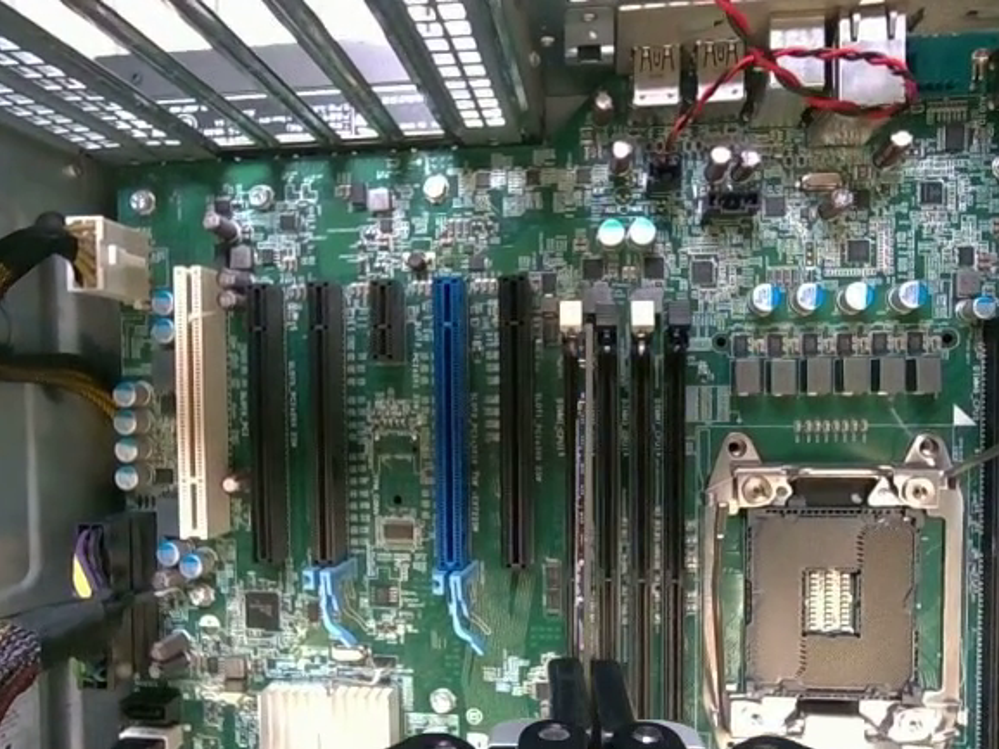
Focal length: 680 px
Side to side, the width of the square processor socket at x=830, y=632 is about 48 millimeters.
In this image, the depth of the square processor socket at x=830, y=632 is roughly 207 millimeters.
